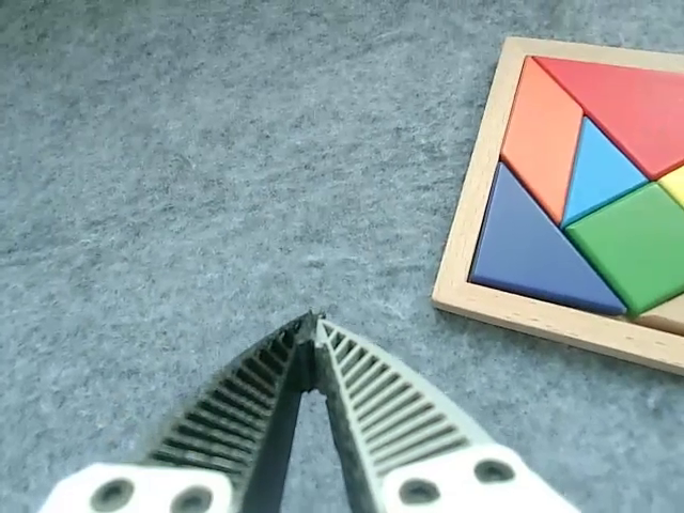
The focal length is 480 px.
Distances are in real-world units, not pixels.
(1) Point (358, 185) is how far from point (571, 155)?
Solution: 7.8 cm
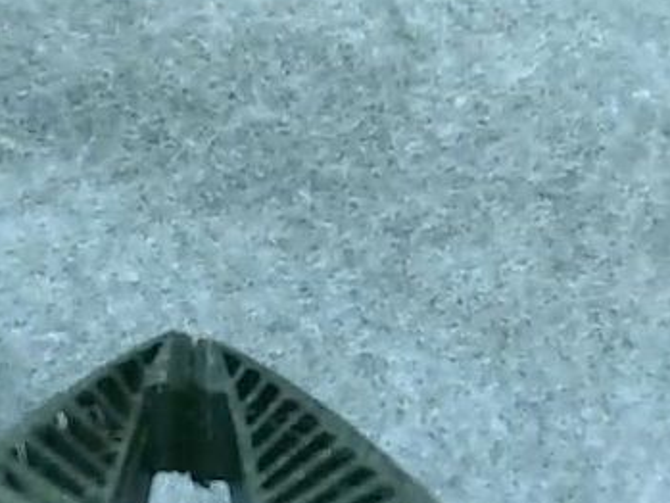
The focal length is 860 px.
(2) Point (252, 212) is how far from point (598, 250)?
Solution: 7.2 cm
